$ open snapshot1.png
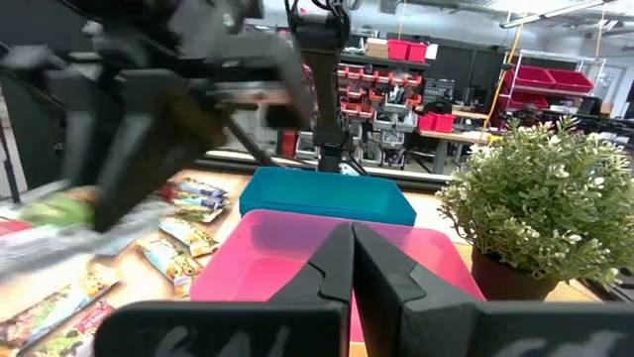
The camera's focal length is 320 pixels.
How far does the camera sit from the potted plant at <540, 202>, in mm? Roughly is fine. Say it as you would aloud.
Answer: two hundred eighty-three millimetres
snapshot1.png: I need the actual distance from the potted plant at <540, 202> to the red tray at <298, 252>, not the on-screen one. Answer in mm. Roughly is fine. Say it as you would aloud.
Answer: two hundred ninety millimetres
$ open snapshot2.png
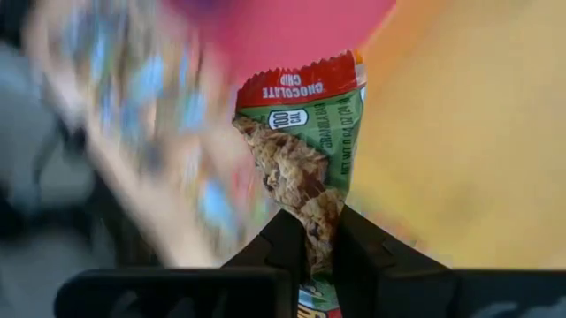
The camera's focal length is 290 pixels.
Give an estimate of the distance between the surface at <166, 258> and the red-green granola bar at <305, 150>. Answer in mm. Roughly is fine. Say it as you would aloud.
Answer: three hundred one millimetres
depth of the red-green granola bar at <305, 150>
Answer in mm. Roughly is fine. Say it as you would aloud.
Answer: ninety-two millimetres
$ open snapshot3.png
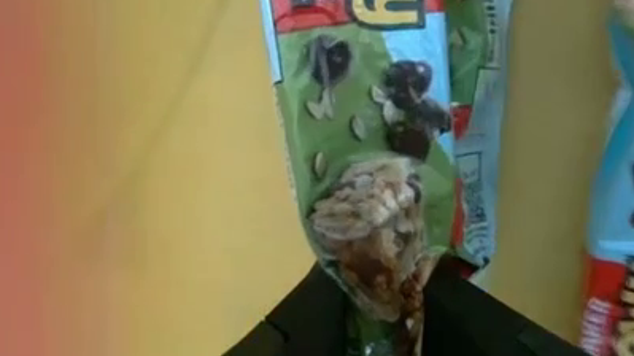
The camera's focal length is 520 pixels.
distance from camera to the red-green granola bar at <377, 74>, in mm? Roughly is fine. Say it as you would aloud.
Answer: eighty-two millimetres
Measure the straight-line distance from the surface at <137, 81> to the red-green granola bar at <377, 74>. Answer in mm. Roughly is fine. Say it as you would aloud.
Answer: one hundred seven millimetres
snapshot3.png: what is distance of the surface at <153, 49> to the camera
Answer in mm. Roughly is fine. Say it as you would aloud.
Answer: one hundred sixty-two millimetres
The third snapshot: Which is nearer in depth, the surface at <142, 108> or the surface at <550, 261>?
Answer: the surface at <550, 261>
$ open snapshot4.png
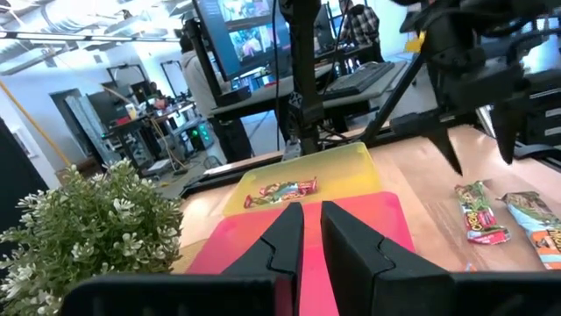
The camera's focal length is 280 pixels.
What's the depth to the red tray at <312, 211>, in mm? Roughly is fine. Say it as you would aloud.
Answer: three hundred ninety-seven millimetres
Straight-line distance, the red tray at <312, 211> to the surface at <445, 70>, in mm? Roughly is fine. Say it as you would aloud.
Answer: two hundred thirty-nine millimetres
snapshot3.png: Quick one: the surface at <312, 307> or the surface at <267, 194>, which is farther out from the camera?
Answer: the surface at <267, 194>
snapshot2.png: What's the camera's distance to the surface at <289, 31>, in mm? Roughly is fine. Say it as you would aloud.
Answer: two hundred ninety millimetres
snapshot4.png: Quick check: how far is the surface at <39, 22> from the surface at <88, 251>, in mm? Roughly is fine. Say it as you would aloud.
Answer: five thousand five hundred seventeen millimetres
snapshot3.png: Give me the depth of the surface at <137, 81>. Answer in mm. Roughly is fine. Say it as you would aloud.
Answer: one hundred sixty-five millimetres
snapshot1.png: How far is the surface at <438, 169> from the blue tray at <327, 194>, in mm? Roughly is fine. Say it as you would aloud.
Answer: two thousand three hundred sixty-five millimetres
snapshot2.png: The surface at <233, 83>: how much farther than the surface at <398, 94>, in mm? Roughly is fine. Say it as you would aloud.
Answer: sixty-eight millimetres
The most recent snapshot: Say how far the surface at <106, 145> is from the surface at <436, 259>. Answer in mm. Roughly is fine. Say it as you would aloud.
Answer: five thousand two hundred eighty-eight millimetres
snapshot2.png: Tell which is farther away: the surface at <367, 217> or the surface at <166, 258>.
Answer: the surface at <166, 258>
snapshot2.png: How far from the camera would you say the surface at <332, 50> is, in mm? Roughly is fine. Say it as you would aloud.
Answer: two hundred seventy millimetres
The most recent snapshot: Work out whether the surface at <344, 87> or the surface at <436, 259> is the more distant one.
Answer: the surface at <344, 87>
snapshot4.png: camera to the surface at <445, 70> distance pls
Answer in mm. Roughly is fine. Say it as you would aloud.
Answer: three hundred twenty-six millimetres
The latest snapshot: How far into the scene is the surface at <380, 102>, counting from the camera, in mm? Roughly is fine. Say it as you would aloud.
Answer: nine hundred thirty-six millimetres
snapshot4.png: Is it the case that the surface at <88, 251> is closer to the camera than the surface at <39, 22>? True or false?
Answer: true
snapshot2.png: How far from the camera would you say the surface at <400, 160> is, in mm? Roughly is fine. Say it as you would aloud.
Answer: two hundred thirty-nine millimetres
